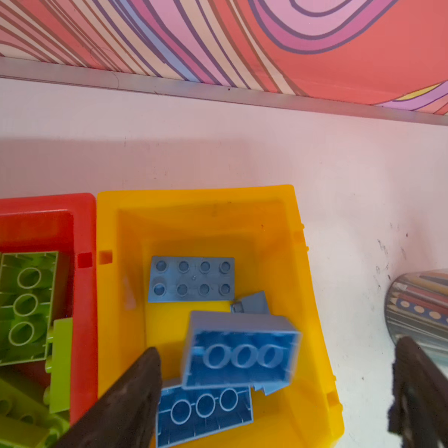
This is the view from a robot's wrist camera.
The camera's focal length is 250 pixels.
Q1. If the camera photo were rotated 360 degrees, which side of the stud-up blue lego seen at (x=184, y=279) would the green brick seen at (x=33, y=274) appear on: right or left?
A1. left

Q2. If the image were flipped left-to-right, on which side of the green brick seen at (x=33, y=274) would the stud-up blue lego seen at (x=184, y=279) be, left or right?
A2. left

